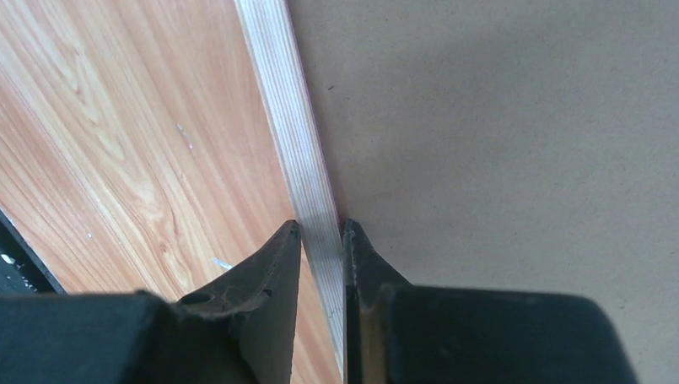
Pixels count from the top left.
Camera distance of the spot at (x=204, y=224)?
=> It's roughly 19.0 centimeters from the lens.
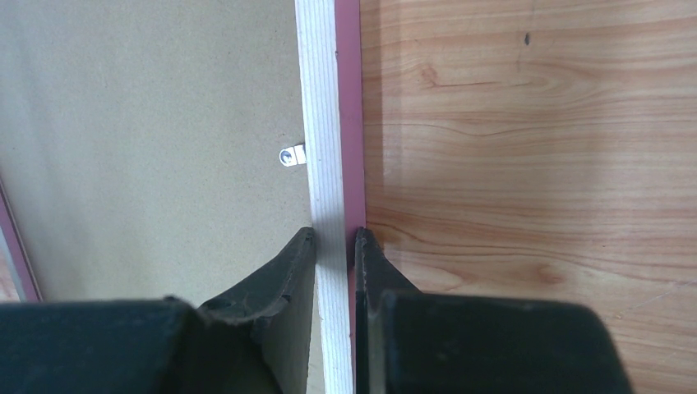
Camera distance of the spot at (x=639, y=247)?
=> It's roughly 11.2 centimeters from the lens.
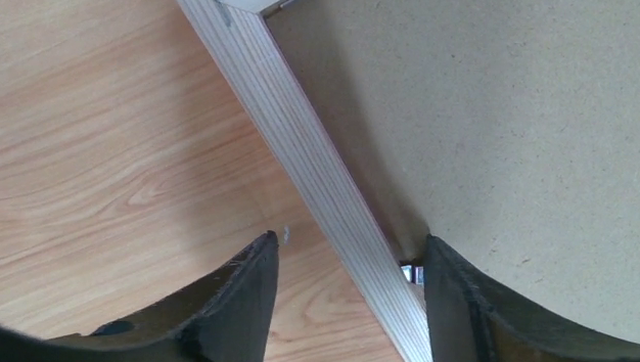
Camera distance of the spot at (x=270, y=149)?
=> It's roughly 14.1 centimeters from the lens.
